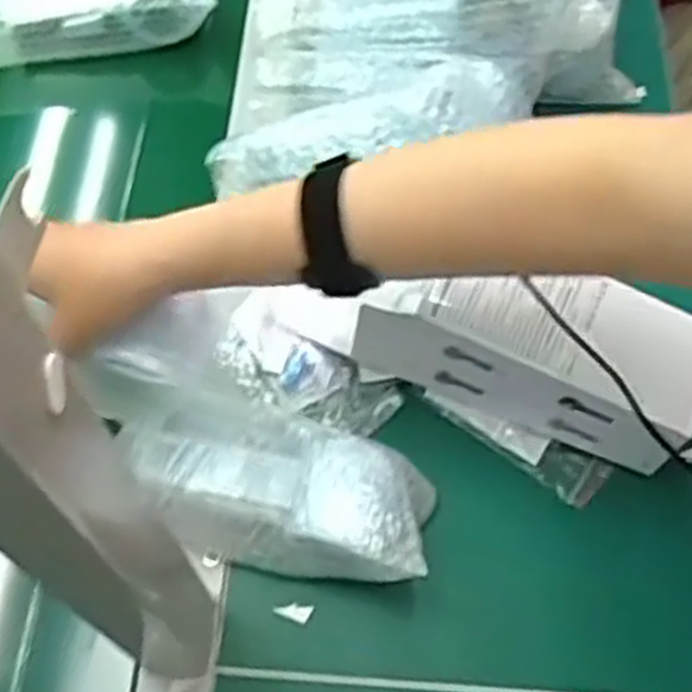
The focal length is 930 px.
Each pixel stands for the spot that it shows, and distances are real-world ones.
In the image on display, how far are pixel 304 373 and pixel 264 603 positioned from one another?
5.57 inches

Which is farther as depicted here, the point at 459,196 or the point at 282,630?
the point at 282,630

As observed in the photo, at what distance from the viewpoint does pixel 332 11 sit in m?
0.642

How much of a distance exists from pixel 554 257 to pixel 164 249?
0.174m

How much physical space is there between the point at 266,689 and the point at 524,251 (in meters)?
0.290

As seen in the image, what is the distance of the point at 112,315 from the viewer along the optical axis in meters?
0.443

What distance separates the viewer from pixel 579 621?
54.7 cm

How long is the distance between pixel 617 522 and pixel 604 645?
0.070m

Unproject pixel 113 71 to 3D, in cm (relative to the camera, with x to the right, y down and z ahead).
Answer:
(-19.9, -23.5, 77.6)

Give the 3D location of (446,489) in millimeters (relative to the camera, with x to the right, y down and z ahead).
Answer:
(60, 85, 570)

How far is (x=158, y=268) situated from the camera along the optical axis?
426 mm

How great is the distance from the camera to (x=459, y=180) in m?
0.371

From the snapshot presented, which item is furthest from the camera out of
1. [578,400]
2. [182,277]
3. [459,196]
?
[578,400]

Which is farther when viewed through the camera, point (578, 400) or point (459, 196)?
point (578, 400)

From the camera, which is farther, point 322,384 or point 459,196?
point 322,384

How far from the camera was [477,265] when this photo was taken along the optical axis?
15.91 inches

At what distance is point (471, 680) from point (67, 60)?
0.559 meters

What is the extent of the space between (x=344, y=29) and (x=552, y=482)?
336mm

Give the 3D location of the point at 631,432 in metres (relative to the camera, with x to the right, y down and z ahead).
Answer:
(0.161, 0.048, 0.536)

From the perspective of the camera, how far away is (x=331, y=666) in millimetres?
529

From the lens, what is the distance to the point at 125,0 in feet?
2.340

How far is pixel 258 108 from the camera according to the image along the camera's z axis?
69.6 centimetres

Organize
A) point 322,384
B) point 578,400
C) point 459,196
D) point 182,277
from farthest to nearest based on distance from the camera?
point 322,384
point 578,400
point 182,277
point 459,196
